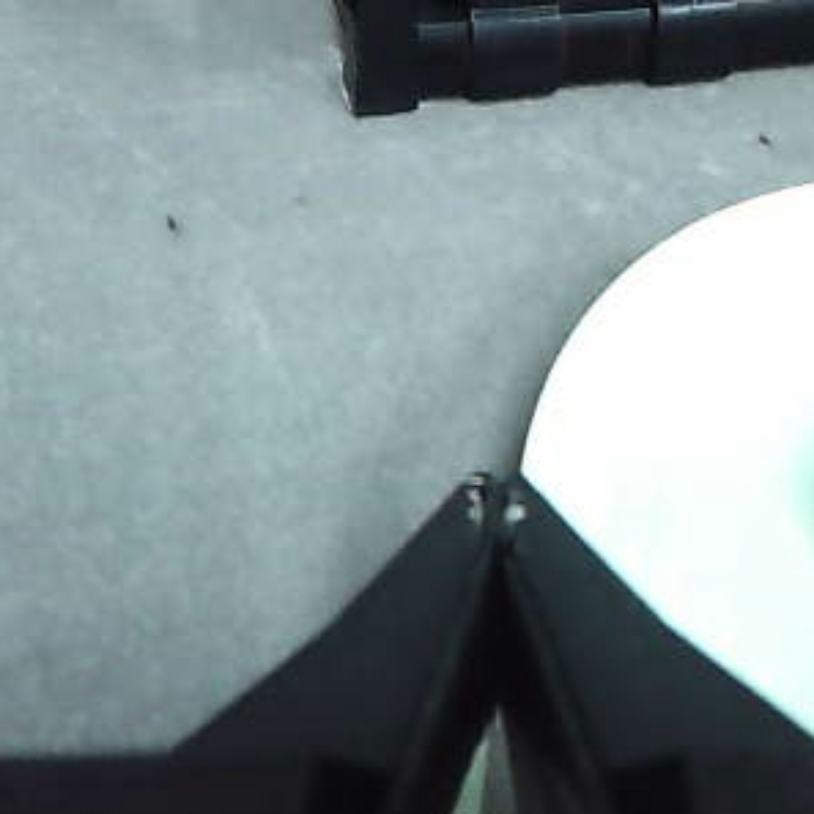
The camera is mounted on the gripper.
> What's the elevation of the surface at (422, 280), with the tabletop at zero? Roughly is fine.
0 cm.
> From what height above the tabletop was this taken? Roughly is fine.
19 cm.
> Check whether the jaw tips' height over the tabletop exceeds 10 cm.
No.
